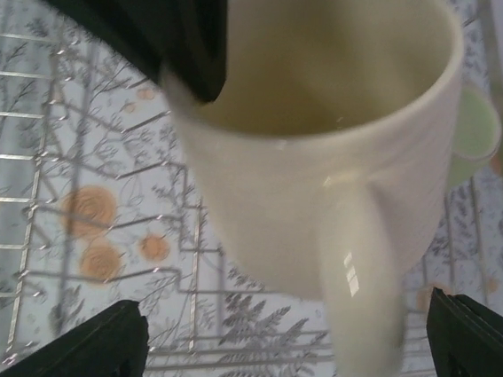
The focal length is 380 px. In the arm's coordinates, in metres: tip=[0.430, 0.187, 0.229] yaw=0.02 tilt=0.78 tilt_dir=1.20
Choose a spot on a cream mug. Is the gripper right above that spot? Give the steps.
Cream mug: pixel (326, 152)
Spot straight below the gripper: (200, 299)
Error right in the image ≈ 0.003 m
Error up in the image ≈ 0.038 m
Image right, in the arm's axes = (cos(yaw), sin(yaw)) = (cos(0.02), sin(0.02)) = (1.000, 0.020)
Image up, in the arm's axes = (-sin(yaw), cos(yaw)) = (-0.020, 1.000)
Move = error right × image right + error up × image up = 0.003 × (1.000, 0.020) + 0.038 × (-0.020, 1.000) = (0.002, 0.038) m
Target = tip + move = (0.430, 0.187) + (0.002, 0.038) = (0.432, 0.225) m
Length of the move = √(0.002² + 0.038²) = 0.038 m
Lined up (within 0.02 m)? 0.038 ≥ 0.02, so no
